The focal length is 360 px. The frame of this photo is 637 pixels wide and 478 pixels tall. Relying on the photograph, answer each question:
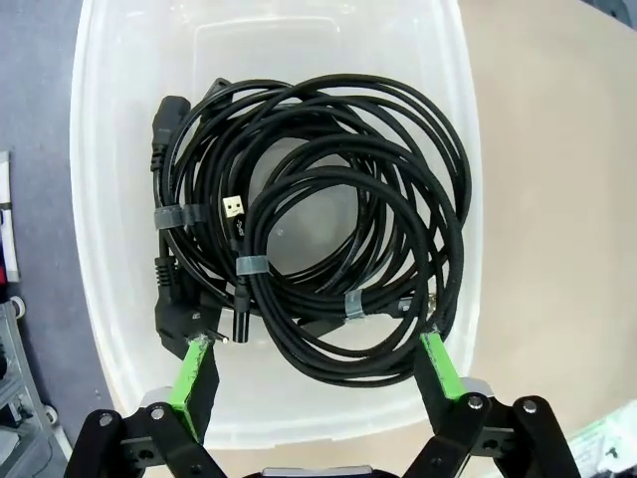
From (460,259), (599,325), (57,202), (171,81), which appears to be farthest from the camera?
(57,202)

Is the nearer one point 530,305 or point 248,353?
point 248,353

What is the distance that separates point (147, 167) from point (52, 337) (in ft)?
4.204

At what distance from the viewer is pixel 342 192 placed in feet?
0.900

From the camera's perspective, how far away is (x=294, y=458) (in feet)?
1.061

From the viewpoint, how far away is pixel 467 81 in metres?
0.176

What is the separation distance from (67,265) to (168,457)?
1.298 meters

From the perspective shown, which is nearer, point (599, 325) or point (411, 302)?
point (411, 302)

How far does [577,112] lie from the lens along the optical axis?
0.311 m

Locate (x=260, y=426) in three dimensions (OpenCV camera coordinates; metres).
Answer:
(-0.034, 0.108, 0.194)

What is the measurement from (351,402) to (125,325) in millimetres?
221

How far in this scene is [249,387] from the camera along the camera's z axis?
1.002ft

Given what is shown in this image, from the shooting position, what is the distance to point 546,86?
0.990 feet

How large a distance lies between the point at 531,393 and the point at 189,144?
1.443 ft

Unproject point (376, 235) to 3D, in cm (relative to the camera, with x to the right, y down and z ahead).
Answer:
(4.1, -0.6, 24.9)

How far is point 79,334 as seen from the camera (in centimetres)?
109.3

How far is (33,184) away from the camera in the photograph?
1002 mm

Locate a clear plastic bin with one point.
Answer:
[110,329]
